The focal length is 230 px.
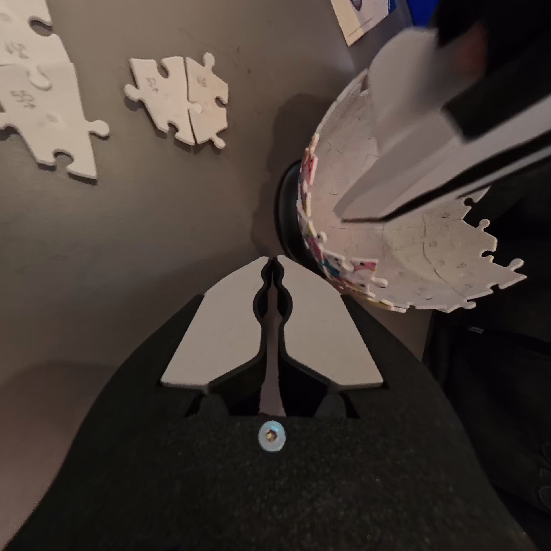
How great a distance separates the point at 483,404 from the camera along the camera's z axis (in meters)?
0.301

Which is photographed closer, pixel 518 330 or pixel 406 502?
pixel 406 502

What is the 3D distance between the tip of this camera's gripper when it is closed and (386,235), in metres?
0.095

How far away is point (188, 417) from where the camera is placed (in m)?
0.053

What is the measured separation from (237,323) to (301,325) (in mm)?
23

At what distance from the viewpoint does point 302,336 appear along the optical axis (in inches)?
3.02

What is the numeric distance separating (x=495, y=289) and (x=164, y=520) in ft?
1.352

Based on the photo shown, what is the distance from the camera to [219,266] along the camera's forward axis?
128 millimetres

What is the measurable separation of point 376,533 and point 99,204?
12.6 centimetres

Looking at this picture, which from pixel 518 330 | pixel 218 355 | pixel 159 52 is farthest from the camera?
pixel 518 330

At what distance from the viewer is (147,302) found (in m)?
0.105

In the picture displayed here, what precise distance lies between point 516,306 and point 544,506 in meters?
0.204

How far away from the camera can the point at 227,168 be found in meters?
0.131

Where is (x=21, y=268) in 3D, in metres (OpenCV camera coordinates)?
(-0.088, -0.003, 0.080)

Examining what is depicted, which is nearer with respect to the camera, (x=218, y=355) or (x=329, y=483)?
(x=329, y=483)

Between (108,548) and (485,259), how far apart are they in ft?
0.655

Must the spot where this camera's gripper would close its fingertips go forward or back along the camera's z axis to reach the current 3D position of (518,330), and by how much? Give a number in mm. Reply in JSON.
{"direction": "forward", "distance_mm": 135}

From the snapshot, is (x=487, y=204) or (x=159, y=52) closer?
(x=159, y=52)

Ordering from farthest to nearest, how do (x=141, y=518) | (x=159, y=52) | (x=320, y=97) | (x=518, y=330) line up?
(x=518, y=330)
(x=320, y=97)
(x=159, y=52)
(x=141, y=518)

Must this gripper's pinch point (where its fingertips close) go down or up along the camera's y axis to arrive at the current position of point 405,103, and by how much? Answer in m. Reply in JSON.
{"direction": "up", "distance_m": 0.054}

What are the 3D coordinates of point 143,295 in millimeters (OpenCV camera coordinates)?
(-59, 9, 104)

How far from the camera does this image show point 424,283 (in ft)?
0.490

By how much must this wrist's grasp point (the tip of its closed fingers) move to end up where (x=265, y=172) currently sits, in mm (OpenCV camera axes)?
(-5, -57, 6)

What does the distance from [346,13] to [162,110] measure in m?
0.220

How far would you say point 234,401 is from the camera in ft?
0.234

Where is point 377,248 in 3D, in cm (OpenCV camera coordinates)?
(7.6, -2.0, 17.1)

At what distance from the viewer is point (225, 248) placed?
0.427 ft
